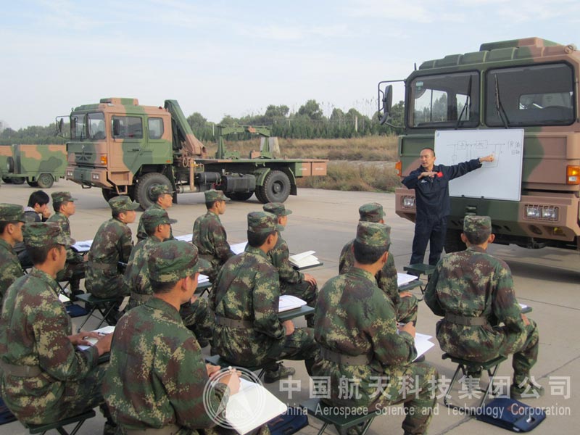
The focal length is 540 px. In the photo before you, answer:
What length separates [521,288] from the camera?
269 inches

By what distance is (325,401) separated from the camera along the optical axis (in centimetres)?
300

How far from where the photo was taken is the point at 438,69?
736cm

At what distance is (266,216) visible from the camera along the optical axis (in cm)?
382

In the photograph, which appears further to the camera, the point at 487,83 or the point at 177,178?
the point at 177,178

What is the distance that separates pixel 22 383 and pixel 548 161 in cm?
575

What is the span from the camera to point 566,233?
6.24 meters

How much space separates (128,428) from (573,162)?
18.2 feet

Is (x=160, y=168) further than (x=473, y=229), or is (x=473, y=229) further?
(x=160, y=168)

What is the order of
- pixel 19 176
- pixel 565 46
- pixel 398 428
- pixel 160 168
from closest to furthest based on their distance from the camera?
pixel 398 428 < pixel 565 46 < pixel 160 168 < pixel 19 176

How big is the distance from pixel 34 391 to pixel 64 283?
215 inches

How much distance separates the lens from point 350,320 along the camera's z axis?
2811 millimetres

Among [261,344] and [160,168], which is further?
[160,168]

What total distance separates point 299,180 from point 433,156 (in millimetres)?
17280

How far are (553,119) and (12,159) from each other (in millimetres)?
19920

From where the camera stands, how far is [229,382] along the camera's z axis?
97.0 inches

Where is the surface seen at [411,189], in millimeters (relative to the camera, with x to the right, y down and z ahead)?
(1666, -383, 7426)

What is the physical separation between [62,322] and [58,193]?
392cm

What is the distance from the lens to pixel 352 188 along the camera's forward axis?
21.1 m

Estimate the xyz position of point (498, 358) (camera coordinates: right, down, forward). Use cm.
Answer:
(140, 95, 364)

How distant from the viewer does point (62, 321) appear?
2781 mm

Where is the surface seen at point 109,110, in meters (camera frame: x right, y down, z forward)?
(-4.50, -2.67, 13.53)

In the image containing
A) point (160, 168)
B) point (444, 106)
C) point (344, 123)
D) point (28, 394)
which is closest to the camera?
point (28, 394)
